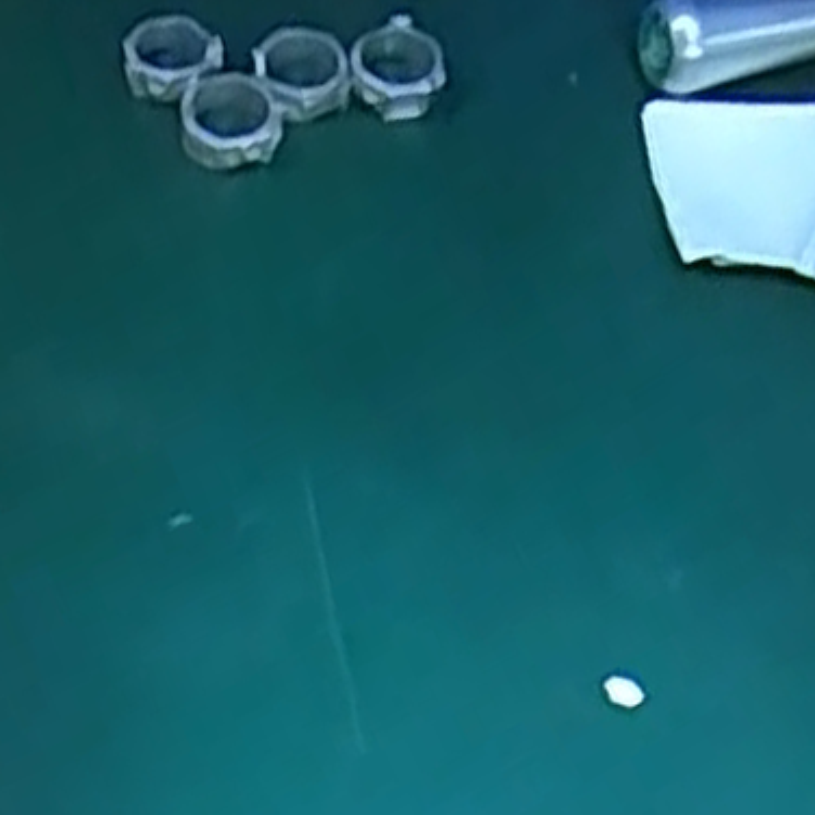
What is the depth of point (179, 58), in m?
0.36
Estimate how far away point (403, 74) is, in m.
0.35
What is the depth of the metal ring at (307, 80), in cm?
35.9
